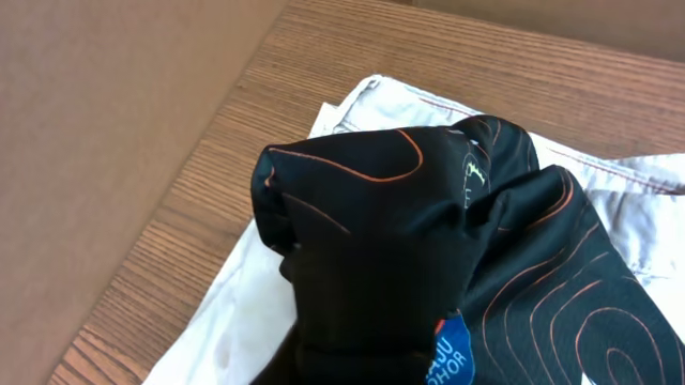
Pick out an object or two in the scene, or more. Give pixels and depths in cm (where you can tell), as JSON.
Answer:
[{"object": "black shirt", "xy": [374, 224]}, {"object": "beige garment", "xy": [369, 108], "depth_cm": 20.7}]

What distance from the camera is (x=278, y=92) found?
0.325m

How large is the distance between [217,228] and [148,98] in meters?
0.112

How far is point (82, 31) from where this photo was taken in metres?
0.205

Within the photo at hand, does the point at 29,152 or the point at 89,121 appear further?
the point at 89,121

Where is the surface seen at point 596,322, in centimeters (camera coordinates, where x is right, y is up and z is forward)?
(11.0, -5.6, 14.9)

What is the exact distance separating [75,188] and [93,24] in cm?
10.7

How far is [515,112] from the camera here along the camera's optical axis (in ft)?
0.903

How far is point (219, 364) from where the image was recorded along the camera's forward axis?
0.656 feet

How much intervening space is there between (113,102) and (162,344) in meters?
0.179

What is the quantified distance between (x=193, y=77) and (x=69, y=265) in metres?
0.172

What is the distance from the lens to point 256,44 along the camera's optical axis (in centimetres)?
34.5

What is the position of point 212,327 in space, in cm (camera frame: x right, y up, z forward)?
(-8.0, -8.2, 21.2)

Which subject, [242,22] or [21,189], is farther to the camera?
[242,22]

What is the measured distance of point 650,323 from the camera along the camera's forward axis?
150 millimetres

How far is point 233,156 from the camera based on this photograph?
0.309 metres

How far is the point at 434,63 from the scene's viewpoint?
1.005ft

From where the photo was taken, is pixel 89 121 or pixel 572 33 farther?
pixel 572 33
